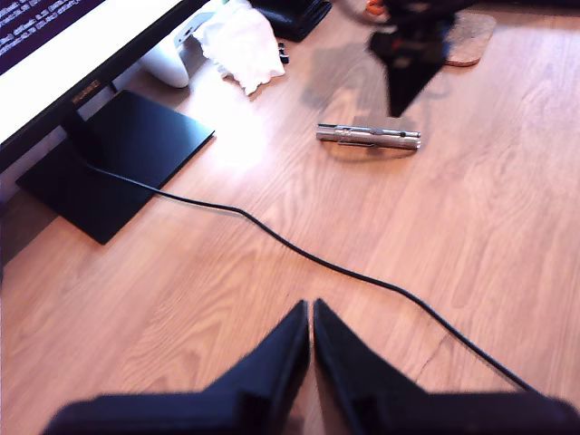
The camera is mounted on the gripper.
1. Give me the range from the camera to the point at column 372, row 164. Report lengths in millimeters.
About 426 mm.
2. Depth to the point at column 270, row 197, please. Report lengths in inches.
About 17 in.
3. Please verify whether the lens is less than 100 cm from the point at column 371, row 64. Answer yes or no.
Yes.
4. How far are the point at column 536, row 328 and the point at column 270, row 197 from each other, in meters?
About 0.26 m.
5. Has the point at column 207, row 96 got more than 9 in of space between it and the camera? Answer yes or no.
Yes.
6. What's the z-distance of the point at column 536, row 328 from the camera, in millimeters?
About 309 mm.
